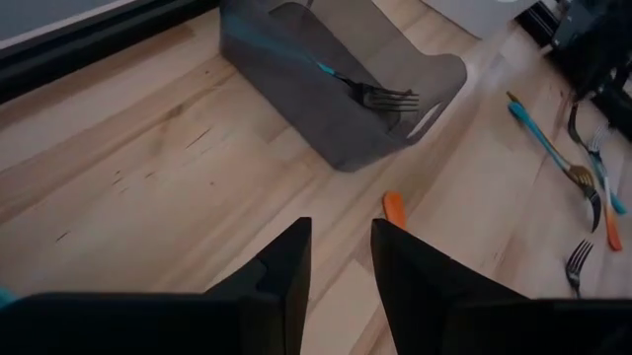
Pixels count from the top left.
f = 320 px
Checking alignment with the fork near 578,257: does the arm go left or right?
Right.
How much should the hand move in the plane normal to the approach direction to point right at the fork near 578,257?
306 millimeters to the right and 164 millimeters down.
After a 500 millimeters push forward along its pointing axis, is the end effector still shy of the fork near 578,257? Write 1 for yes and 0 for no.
0
